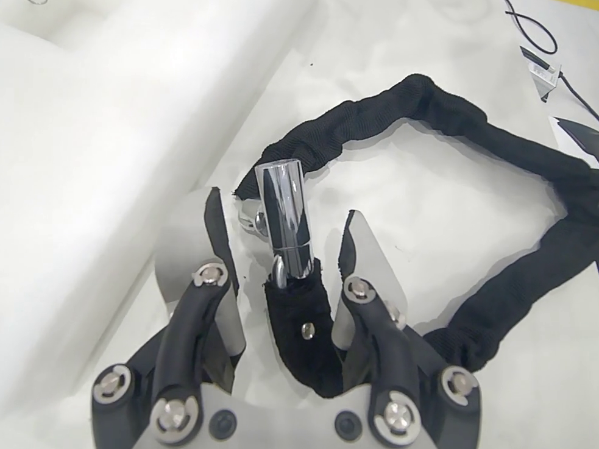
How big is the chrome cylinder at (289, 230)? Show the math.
Physical size ≈ 4.8 cm
Edges: (277, 161), (298, 278)
Apparent size = sqrt((298 - 277)^2 + (278 - 161)^2) = 119 px
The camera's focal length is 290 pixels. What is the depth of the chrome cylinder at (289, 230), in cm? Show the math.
Depth = focal length * physical size / apparent size = 290 * 4.8 / 119 = 11.7 cm
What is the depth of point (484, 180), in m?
0.188
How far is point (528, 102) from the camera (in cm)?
21.8
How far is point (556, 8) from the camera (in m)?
1.246
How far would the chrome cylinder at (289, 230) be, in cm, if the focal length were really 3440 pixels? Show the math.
Depth = focal length * physical size / apparent size = 3440 * 4.8 / 119 = 138.8 cm
